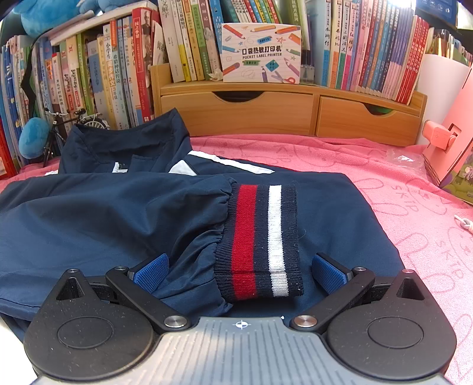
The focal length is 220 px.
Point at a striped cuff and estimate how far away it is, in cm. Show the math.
Pixel: (257, 254)
Opposite edges: (218, 244), (297, 238)
Apparent span = √((297 − 218)² + (244 − 238)²) = 79 px
Real span ≈ 4.7 cm
Distance = focal length × real span / apparent span = 220 × 4.7 / 79 = 13.1 cm
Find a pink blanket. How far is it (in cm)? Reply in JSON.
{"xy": [414, 211], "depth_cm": 19.9}
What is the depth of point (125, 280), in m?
0.078
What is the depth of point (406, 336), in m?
0.040
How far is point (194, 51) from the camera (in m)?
0.300
